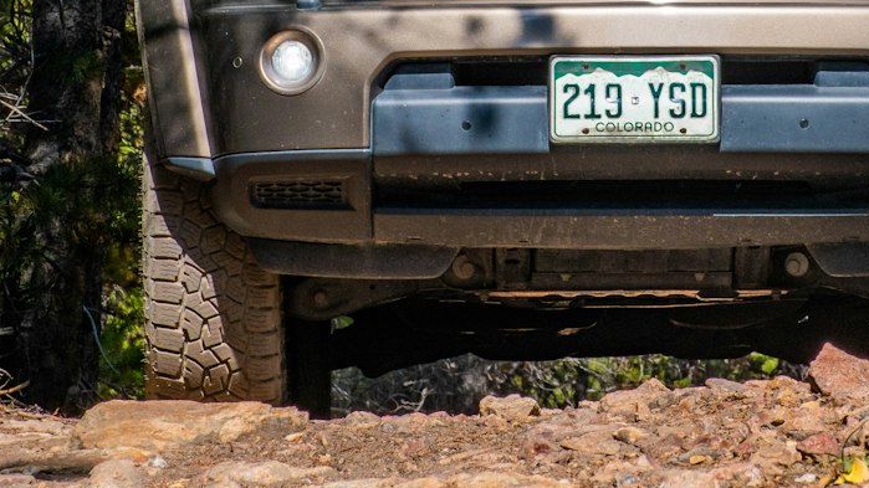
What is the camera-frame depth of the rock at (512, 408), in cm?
973.4
